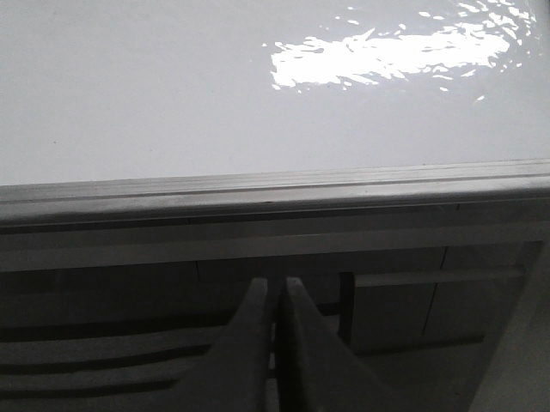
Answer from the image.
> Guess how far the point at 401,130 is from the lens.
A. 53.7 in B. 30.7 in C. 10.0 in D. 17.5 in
C
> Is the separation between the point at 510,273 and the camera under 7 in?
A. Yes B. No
B
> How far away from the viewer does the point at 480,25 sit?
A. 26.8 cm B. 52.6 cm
A
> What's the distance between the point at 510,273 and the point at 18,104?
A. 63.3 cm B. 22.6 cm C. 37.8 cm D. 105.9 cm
C
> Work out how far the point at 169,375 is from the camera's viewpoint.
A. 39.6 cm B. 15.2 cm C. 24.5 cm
A
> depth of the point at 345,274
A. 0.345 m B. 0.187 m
A
